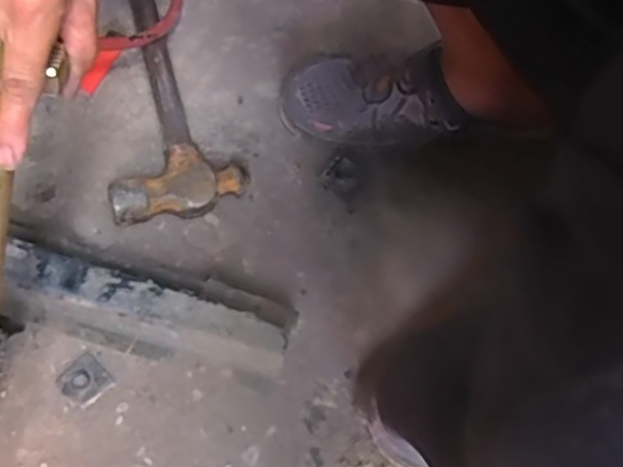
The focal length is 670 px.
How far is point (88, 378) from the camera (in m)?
0.527
